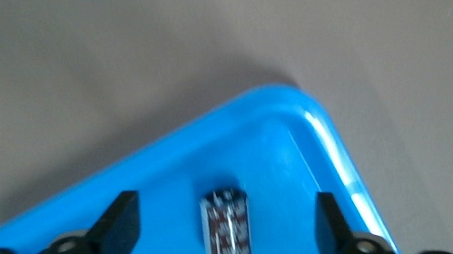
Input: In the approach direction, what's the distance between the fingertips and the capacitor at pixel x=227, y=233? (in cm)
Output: 4.4 cm.
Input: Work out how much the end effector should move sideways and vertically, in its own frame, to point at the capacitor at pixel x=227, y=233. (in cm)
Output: Left by 0.3 cm, then down by 3.2 cm.
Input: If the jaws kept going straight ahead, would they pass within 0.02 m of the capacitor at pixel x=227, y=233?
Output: No.
